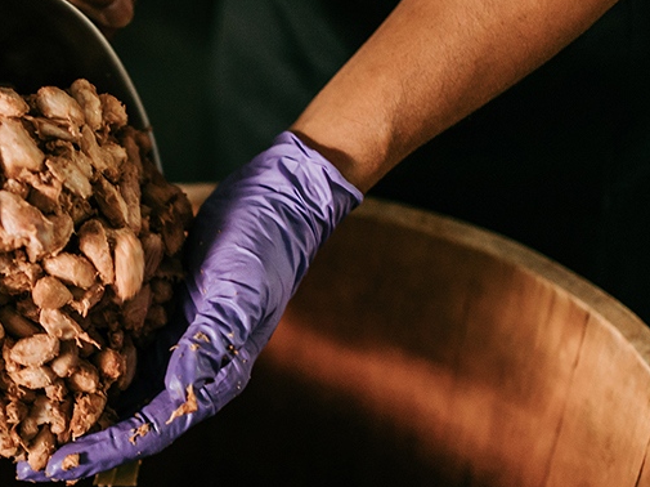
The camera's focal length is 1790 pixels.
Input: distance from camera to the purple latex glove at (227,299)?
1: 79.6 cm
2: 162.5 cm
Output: 1
